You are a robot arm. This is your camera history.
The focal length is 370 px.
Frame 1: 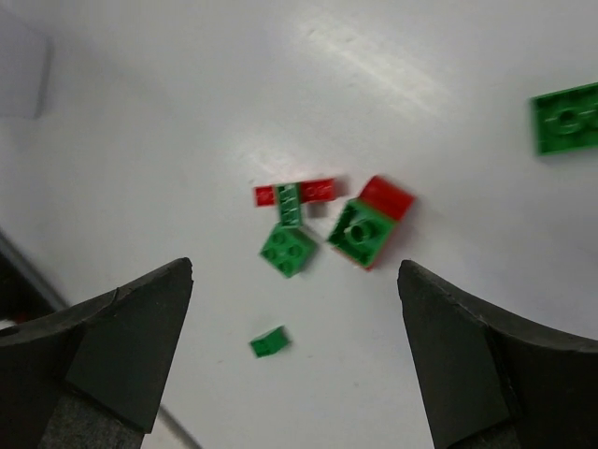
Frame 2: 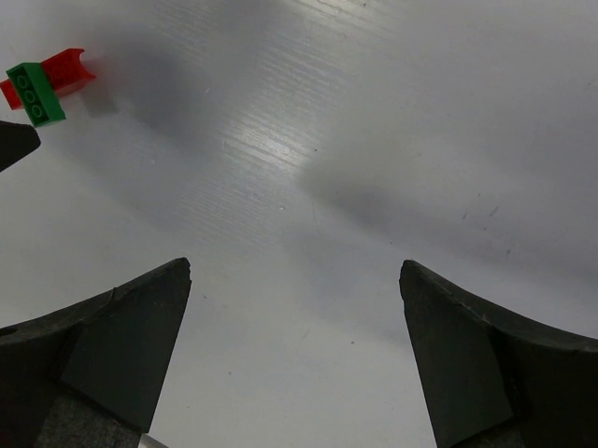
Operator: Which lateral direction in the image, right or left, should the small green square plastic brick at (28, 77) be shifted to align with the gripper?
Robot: right
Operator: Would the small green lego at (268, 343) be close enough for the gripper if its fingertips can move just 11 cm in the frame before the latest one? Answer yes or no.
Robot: No.
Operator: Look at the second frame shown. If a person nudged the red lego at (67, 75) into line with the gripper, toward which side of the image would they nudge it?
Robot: right
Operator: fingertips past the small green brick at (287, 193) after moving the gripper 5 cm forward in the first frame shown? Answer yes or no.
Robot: No.
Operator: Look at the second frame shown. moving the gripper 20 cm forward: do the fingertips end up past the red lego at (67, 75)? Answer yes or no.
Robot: Yes.
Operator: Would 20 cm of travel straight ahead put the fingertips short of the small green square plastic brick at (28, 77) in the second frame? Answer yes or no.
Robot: No.
